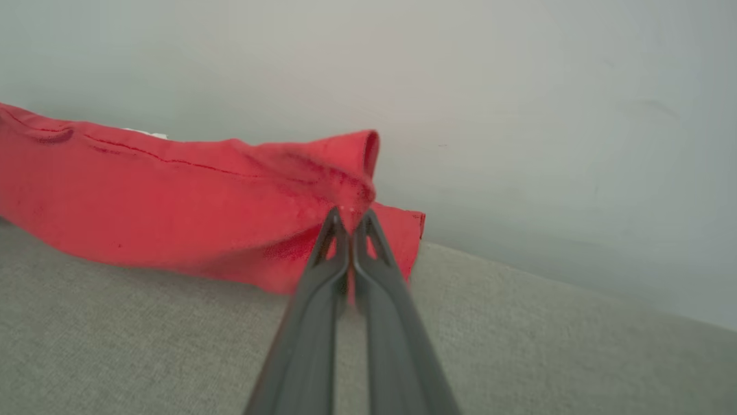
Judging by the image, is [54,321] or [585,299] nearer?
[54,321]

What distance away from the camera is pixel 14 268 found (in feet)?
0.64

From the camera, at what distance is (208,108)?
16.58 inches

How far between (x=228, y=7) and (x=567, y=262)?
48.9 centimetres

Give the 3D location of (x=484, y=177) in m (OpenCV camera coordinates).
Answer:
(0.129, -0.034, 0.380)

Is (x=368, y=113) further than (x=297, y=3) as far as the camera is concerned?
Yes

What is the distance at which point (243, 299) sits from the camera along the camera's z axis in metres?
0.20

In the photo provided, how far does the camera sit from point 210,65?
0.38 metres

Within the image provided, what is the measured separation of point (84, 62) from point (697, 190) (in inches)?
29.34

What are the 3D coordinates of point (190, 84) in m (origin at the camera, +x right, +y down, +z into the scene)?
(-0.227, -0.156, 0.403)

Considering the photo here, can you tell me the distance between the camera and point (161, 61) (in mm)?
391

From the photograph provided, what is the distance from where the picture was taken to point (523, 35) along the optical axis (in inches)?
10.93

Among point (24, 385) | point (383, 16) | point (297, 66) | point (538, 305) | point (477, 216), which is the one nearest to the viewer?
point (24, 385)

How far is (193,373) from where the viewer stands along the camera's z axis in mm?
168

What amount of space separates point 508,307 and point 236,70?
1.190 ft

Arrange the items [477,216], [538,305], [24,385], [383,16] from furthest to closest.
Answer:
1. [477,216]
2. [383,16]
3. [538,305]
4. [24,385]

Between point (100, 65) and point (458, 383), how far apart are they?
56.2cm

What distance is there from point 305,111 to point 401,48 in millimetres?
136

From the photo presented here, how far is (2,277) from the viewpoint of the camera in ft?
0.62

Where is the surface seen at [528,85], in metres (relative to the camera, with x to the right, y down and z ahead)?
(0.144, -0.110, 0.303)

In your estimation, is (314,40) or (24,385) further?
(314,40)

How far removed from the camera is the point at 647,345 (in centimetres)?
21.6

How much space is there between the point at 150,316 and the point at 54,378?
0.168 feet
